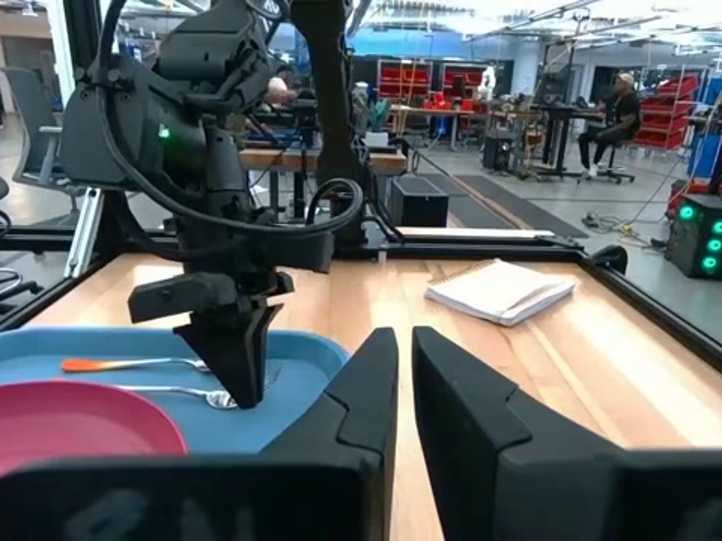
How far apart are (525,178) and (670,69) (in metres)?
1.69

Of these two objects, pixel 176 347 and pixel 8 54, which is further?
pixel 8 54

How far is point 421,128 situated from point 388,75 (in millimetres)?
661

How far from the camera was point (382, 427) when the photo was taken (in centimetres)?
6.4

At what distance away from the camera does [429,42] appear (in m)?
4.90

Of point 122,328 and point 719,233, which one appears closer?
point 122,328

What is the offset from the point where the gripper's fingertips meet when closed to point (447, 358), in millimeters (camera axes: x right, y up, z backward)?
(4, 3, 22)

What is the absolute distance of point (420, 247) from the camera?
0.78 m

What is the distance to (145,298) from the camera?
0.28 metres

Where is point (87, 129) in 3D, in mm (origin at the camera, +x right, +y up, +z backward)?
(-158, 81, -281)

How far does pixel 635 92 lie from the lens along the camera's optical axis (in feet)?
15.26

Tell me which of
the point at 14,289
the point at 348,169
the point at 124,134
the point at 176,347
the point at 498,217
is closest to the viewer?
the point at 124,134

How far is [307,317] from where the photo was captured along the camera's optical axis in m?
0.56

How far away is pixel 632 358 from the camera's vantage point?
49.4cm

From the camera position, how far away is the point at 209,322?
343mm

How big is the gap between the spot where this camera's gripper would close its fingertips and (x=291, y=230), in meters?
0.23

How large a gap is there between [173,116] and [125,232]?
493 millimetres

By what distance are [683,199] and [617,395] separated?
373.1cm

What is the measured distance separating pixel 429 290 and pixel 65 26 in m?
0.60

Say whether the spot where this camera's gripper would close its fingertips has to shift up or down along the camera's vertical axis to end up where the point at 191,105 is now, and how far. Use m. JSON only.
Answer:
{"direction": "up", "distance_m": 0.127}

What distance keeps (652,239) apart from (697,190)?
462 mm

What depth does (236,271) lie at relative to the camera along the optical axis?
33.7 cm

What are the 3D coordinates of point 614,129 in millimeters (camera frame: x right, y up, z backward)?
(2507, 1390, -4781)

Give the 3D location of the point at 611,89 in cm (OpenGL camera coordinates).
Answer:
(253.9, 183.6, -489.4)

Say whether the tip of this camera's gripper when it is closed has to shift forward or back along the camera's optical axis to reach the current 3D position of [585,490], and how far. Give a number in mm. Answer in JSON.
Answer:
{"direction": "back", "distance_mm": 68}

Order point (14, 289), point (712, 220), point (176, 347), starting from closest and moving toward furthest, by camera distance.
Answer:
point (176, 347)
point (14, 289)
point (712, 220)

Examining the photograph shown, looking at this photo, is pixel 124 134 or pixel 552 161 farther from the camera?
pixel 552 161
